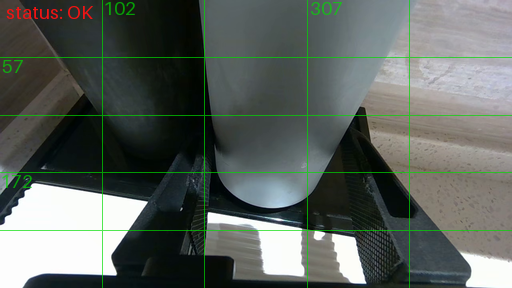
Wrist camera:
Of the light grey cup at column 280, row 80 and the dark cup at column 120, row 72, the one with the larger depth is the dark cup.
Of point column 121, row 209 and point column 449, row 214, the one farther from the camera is point column 449, row 214.
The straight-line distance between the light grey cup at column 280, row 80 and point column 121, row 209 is twelve centimetres.
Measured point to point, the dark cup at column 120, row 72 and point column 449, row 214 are twenty-seven centimetres apart.
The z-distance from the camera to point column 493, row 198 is twenty-four centimetres.
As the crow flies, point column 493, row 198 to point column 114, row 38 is thirty-two centimetres.
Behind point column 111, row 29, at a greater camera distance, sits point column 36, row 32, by twelve centimetres.
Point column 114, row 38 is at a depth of ten centimetres.
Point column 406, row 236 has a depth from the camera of eight centimetres.
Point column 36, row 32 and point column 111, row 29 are eighteen centimetres apart.
